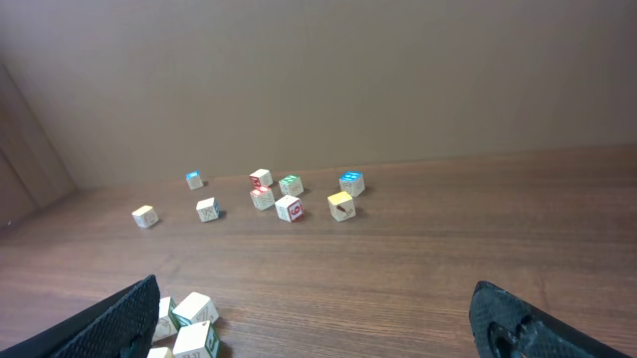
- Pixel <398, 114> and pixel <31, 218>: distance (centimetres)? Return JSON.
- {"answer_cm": 93}
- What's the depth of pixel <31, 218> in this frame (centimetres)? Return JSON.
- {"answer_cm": 81}
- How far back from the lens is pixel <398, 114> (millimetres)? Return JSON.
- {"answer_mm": 585}
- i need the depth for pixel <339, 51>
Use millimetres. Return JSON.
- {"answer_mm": 565}
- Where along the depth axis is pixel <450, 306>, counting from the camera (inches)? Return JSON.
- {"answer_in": 12}
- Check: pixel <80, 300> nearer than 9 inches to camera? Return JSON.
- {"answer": false}
